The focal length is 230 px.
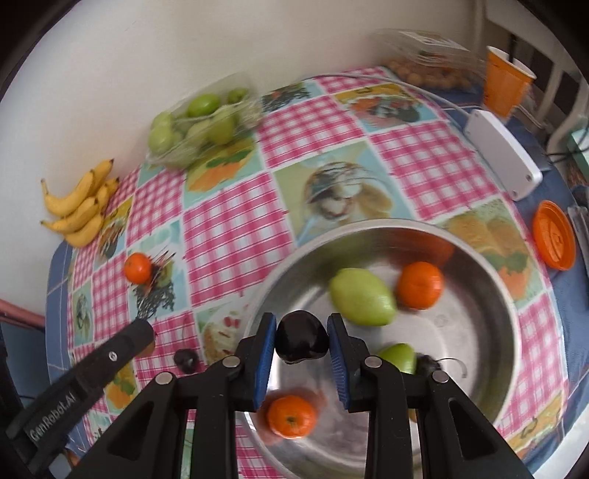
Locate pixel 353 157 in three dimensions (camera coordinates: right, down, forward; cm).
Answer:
(6.1, -11.3, 22.7)

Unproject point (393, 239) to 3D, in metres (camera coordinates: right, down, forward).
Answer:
(0.075, -0.016, 0.169)

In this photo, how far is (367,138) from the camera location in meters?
0.230

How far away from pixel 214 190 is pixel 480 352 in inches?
13.06

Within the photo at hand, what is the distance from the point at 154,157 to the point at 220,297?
220 millimetres

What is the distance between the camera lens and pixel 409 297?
0.150 meters

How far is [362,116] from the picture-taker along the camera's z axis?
0.244 meters

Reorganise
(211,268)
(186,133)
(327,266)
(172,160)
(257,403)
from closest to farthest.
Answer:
(257,403)
(327,266)
(211,268)
(172,160)
(186,133)

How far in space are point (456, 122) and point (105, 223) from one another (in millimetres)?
626

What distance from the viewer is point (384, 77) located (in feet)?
0.850

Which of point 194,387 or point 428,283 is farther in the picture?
point 428,283

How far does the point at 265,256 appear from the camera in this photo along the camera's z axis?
0.216 m

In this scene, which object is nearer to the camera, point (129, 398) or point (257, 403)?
point (257, 403)

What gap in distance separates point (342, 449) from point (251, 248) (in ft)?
0.695

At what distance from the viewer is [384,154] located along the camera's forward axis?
8.65 inches

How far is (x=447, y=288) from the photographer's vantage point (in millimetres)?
162

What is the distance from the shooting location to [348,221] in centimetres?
20.8

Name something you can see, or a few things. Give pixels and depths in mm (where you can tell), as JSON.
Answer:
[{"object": "steel bowl", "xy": [512, 324]}, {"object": "dark plum", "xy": [303, 341], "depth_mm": 110}]
